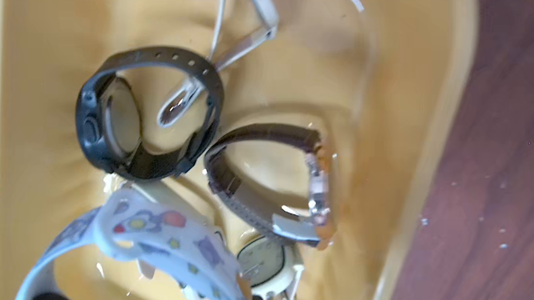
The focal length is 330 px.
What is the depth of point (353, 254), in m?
0.153
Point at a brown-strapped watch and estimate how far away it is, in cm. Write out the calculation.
Pixel: (284, 227)
Edges: (211, 189), (328, 184)
Apparent size = sqrt((328 - 211)^2 + (189 - 184)^2) = 117 px
Actual size ≈ 5.9 cm
Depth = focal length * actual size / apparent size = 330 * 5.9 / 117 = 16.6 cm
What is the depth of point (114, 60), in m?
0.149
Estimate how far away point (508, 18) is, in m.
0.149
